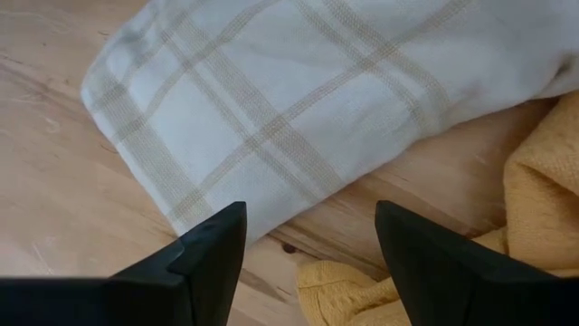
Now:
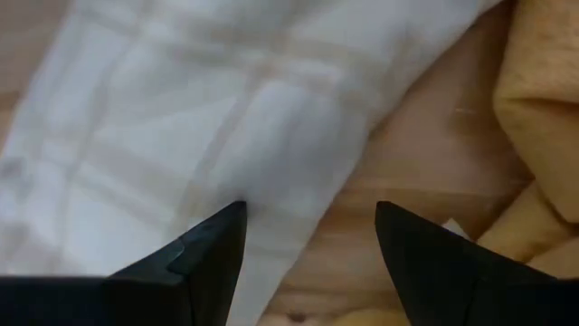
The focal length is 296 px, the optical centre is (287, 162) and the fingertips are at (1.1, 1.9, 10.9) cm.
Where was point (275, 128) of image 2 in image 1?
[357, 107]
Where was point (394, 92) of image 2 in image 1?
[447, 123]
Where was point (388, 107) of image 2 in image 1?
[436, 130]
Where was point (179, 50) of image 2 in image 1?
[317, 19]
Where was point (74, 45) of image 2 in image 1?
out of view
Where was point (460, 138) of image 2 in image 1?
[466, 176]
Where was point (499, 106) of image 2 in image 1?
[509, 165]
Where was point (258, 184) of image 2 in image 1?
[321, 140]
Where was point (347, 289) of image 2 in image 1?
[337, 243]
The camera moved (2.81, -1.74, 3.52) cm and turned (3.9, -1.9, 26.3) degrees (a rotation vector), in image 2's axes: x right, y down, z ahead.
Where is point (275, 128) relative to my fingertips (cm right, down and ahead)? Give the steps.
Match in image 1: (357, 107)
Lens distortion: small
Corrected for the turn = (357, 107) rotated by (-3.9, 1.9, -26.3) degrees = (339, 99)
Parallax in x = 339 - 275 = 64 px
Pixels from centre = 339 - 287 = 52 px
Depth = (focal length * move right - pixels from centre * move ahead) / parallax = (296 * 2.81 - 52 * 3.52) / 64 = (831.76 - 183.04) / 64 = 648.72 / 64 = 10.1 cm
Right of the camera = (x - centre x) * depth / focal length = (275 - 287) * 10.1 / 296 = -0.4 cm
Down from the camera = (y - centre y) * depth / focal length = (128 - 162) * 10.1 / 296 = -1.2 cm
From the fingertips = (right, down, depth) - fingertips = (-0.4, -1.2, 10.1) - (1.1, 1.9, 10.9) = (-1.5, -3.1, -0.8) cm
Between the fingers? no
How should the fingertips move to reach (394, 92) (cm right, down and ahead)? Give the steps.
Match in image 1: (447, 123)
Lens distortion: small
Corrected for the turn = (447, 123) rotated by (-3.9, 1.9, -26.3) degrees = (427, 73)
Parallax in x = 427 - 394 = 33 px
Pixels from centre = 427 - 287 = 140 px
Depth = (focal length * move right - pixels from centre * move ahead) / parallax = (296 * 2.81 - 140 * 3.52) / 33 = (831.76 - 492.8) / 33 = 338.96 / 33 = 10.3 cm
Right of the camera = (x - centre x) * depth / focal length = (394 - 287) * 10.3 / 296 = 3.7 cm
Down from the camera = (y - centre y) * depth / focal length = (92 - 162) * 10.3 / 296 = -2.4 cm
From the fingertips = (right, down, depth) - fingertips = (3.7, -2.4, 10.3) - (1.1, 1.9, 10.9) = (2.6, -4.3, -0.6) cm
Between the fingers? no
